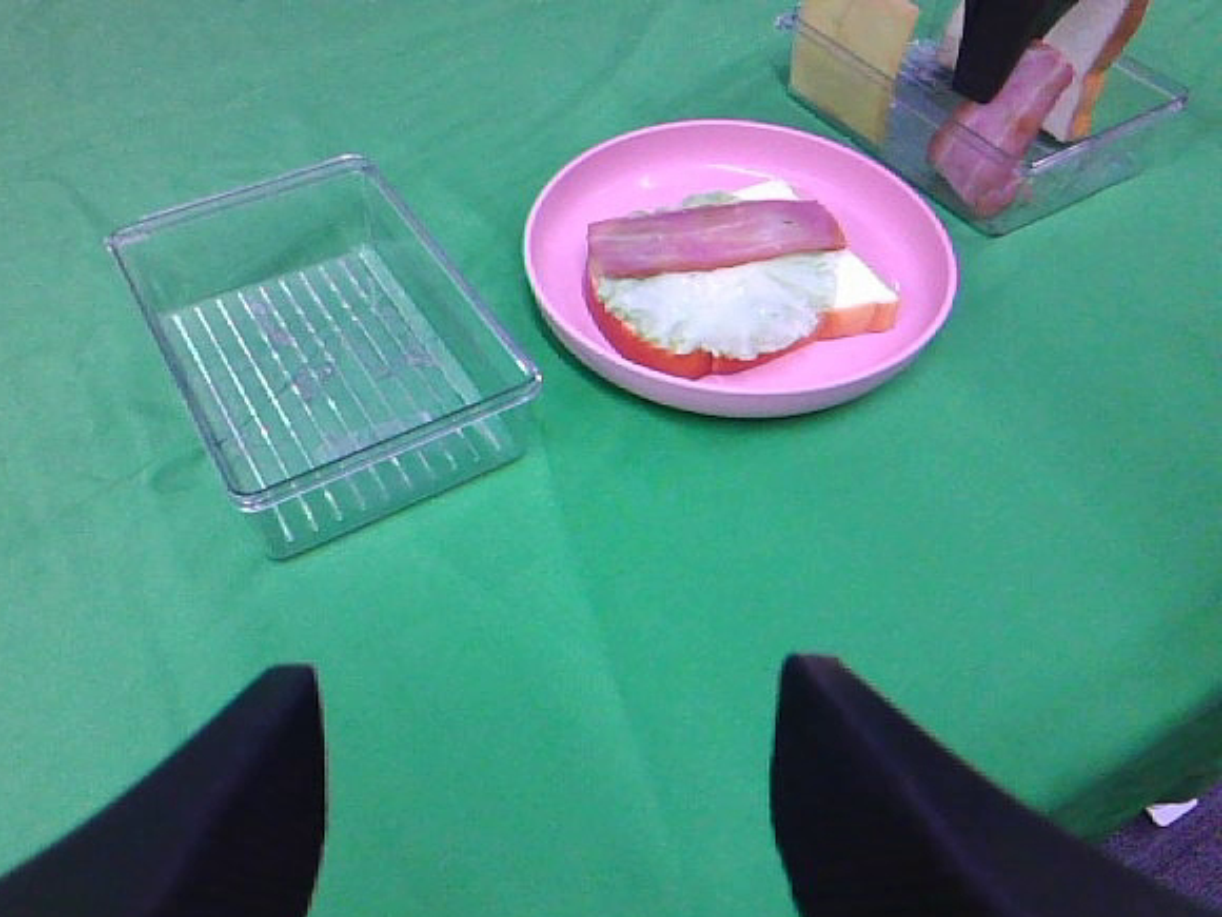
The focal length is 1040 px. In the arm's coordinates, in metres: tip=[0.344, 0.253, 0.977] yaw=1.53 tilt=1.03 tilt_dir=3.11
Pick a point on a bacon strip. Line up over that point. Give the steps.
Bacon strip: pixel (708, 237)
Going straight down, the gripper lands: below the picture
Gap right in the picture ≈ 0.087 m
Gap up in the picture ≈ 0.357 m
Picture right, in the arm's axes = (cos(yaw), sin(yaw)) = (cos(1.53), sin(1.53)) = (0.041, 0.999)
Picture up, in the arm's axes = (-sin(yaw), cos(yaw)) = (-0.999, 0.041)
Move = gap right * picture right + gap up * picture up = 0.087 * (0.041, 0.999) + 0.357 * (-0.999, 0.041) = (-0.353, 0.102) m
Target = tip + move = (0.344, 0.253) + (-0.353, 0.102) = (-0.009, 0.355) m
Distance to move = sqrt((-0.353)^2 + 0.102^2) = 0.367 m
Already lined up (within 0.02 m)? 0.367 >= 0.02, so no
